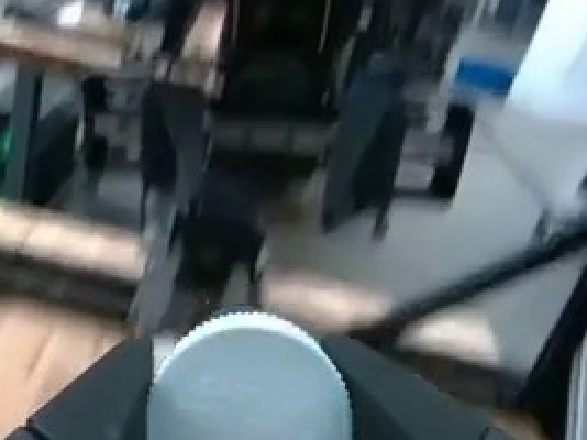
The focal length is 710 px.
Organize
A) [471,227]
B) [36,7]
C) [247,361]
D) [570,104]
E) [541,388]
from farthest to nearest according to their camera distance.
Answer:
[570,104] > [471,227] > [36,7] > [541,388] > [247,361]

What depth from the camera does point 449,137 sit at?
0.363 metres

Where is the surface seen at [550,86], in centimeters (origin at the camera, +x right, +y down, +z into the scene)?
(181.3, -94.9, 550.0)

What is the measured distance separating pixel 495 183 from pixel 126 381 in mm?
4612

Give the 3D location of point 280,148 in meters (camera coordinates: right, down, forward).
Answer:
(-0.008, -0.035, 0.352)

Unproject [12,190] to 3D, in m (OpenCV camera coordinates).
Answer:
(-0.849, -0.091, 2.053)

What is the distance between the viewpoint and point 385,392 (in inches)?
3.42

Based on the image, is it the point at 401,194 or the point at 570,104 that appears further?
the point at 570,104

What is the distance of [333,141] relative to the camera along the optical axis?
13.53 inches

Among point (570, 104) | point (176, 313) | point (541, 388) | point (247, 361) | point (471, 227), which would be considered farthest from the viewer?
point (570, 104)

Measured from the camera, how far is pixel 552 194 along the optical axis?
14.680ft

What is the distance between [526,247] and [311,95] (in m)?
0.408

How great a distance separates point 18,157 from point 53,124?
8.40 inches

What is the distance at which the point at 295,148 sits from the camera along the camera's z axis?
1.150 ft

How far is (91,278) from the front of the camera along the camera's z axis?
749 millimetres

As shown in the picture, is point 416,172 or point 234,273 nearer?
point 416,172

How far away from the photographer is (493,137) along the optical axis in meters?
5.297

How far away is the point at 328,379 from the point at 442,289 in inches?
25.60

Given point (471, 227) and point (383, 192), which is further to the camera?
point (471, 227)

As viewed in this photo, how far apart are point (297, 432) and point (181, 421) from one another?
1.4 cm

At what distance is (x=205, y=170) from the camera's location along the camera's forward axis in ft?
1.117

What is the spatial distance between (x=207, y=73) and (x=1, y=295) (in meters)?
0.465

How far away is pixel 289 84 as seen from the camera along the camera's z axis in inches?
13.87
